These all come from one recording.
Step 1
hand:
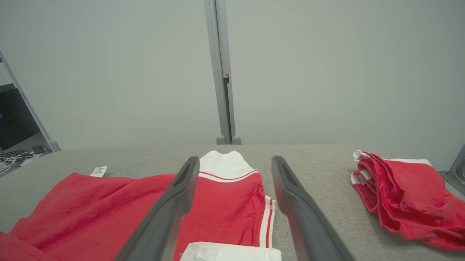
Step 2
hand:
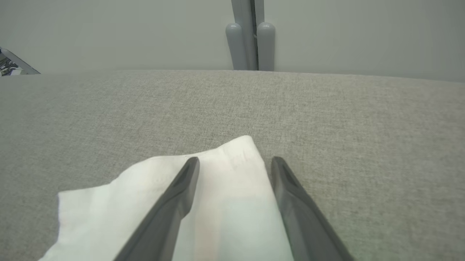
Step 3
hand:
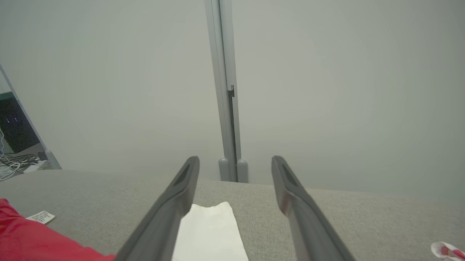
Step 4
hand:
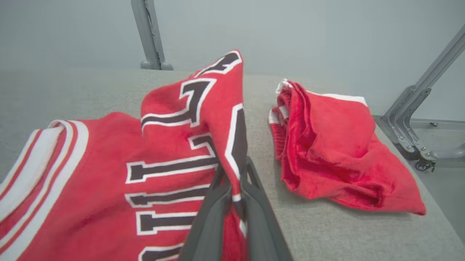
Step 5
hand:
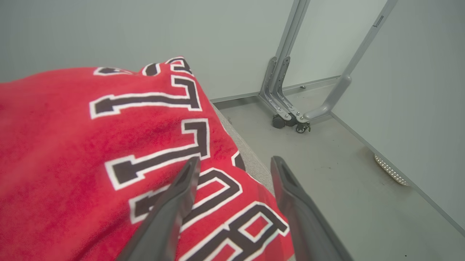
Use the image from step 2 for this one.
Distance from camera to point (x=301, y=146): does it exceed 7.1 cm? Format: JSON {"answer": true}
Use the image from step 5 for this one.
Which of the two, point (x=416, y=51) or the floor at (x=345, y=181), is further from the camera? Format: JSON {"answer": "floor at (x=345, y=181)"}
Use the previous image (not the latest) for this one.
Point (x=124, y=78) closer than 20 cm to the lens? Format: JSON {"answer": false}
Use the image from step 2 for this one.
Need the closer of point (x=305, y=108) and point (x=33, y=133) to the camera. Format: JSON {"answer": "point (x=305, y=108)"}
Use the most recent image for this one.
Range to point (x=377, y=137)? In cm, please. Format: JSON {"answer_cm": 60.7}
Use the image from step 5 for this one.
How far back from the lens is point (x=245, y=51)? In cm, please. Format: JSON {"answer_cm": 64.1}
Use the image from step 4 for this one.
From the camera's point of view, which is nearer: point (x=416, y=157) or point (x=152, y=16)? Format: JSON {"answer": "point (x=152, y=16)"}
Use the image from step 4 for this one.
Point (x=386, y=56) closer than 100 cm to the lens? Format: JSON {"answer": true}
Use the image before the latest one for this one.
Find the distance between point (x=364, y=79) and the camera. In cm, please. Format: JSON {"answer_cm": 66.7}
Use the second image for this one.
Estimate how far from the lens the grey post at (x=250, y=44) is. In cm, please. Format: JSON {"answer_cm": 43.2}
